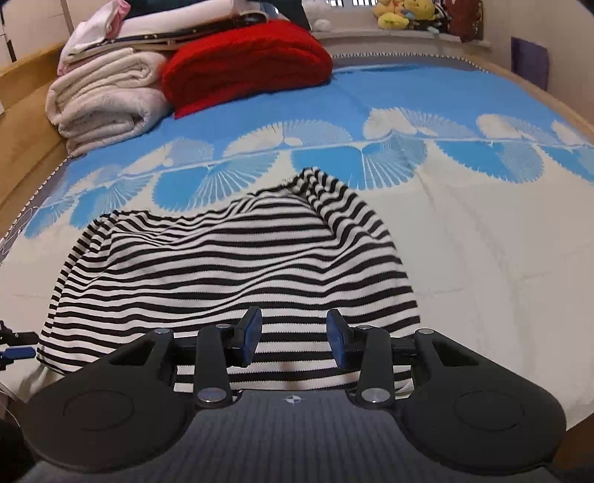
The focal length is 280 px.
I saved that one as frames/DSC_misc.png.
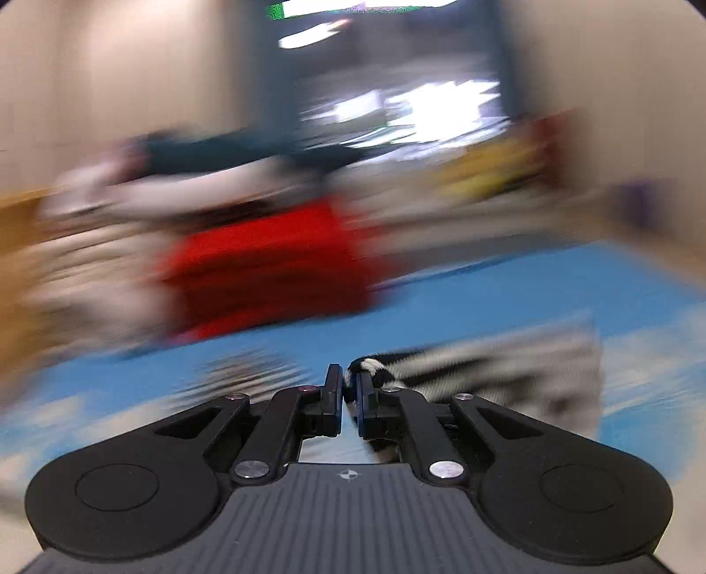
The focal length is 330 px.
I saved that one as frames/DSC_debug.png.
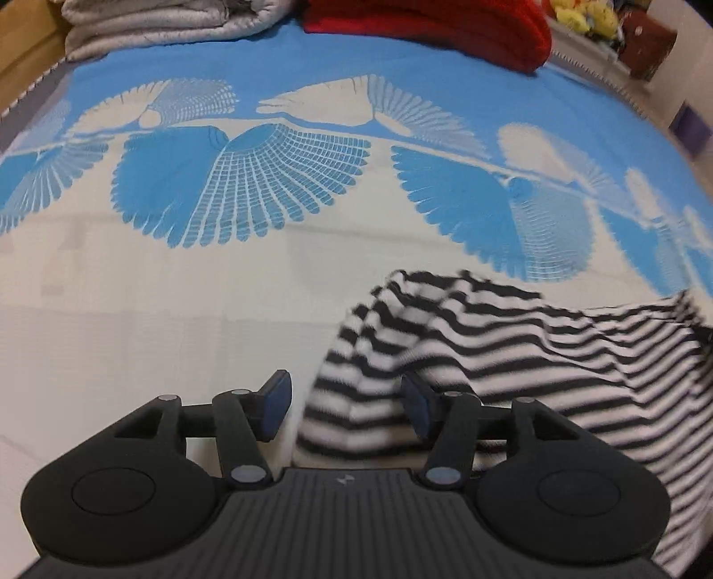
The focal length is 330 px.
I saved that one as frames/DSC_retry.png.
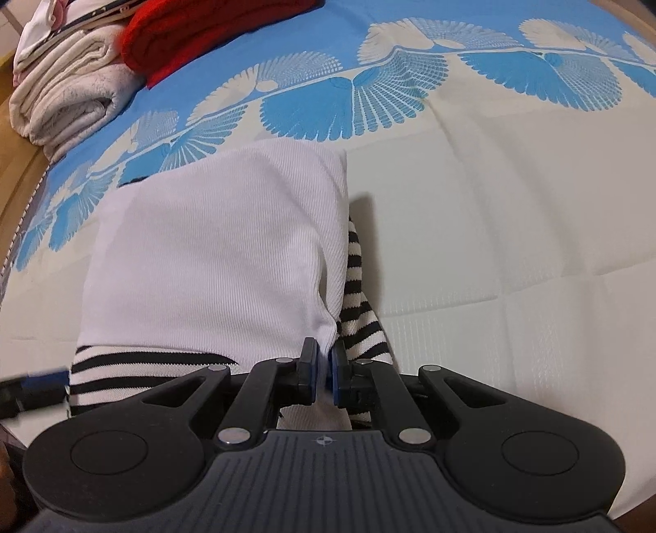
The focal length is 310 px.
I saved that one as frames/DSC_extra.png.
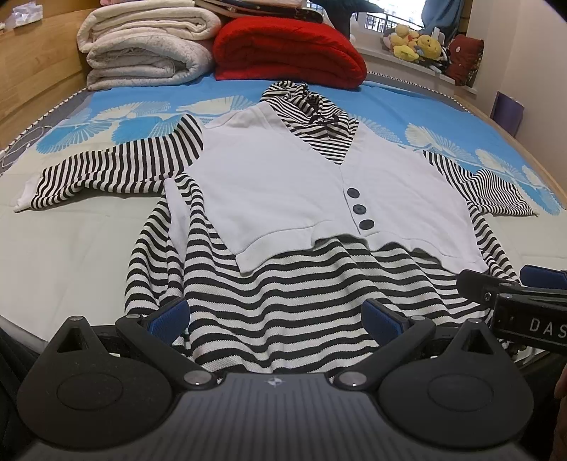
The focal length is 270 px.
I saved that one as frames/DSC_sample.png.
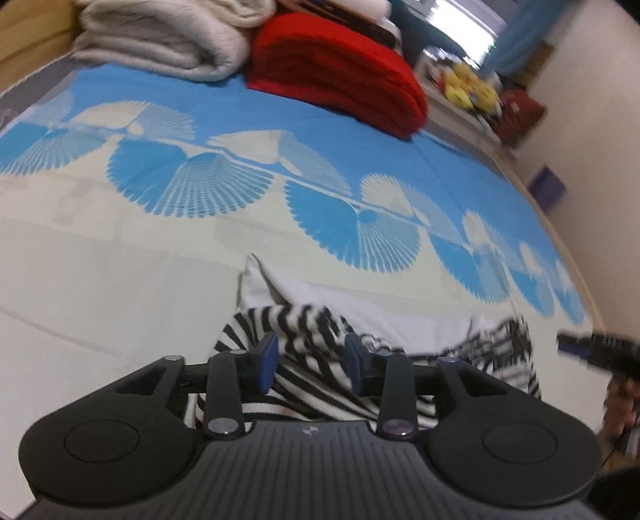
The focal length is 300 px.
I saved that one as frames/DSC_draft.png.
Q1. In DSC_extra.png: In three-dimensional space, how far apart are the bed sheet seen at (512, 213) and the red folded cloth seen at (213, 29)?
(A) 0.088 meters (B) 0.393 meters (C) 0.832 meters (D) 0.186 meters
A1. (C) 0.832 meters

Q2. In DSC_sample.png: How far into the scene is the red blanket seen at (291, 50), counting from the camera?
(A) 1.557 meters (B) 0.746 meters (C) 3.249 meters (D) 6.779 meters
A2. (B) 0.746 meters

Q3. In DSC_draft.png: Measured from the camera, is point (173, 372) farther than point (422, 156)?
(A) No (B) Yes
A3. (A) No

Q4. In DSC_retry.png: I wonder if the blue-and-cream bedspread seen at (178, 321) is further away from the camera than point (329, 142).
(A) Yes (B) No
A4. (B) No

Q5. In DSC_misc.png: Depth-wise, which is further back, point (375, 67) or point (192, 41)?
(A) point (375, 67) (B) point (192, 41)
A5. (A) point (375, 67)

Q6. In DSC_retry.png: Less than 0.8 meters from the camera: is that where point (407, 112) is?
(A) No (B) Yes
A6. (B) Yes

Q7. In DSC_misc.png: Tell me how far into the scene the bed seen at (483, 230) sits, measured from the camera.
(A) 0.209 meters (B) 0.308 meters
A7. (B) 0.308 meters

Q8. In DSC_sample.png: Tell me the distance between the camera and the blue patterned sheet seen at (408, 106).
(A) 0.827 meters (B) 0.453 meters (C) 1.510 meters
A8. (A) 0.827 meters

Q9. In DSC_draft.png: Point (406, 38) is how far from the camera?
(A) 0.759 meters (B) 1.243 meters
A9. (A) 0.759 meters

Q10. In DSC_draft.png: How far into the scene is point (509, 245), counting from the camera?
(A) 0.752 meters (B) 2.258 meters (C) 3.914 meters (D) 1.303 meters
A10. (A) 0.752 meters

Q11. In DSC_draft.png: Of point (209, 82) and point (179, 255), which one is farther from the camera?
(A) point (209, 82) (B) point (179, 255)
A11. (A) point (209, 82)

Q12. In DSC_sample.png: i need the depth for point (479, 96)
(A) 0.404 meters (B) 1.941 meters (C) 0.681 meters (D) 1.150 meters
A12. (D) 1.150 meters

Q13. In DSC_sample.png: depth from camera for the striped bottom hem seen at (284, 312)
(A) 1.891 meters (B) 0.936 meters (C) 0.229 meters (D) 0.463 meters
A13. (C) 0.229 meters

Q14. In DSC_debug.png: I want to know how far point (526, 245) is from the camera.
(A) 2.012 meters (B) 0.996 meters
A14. (B) 0.996 meters

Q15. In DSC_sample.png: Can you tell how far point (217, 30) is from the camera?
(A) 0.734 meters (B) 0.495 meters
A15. (A) 0.734 meters

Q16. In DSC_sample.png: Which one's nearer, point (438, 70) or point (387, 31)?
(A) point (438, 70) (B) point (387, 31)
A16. (A) point (438, 70)

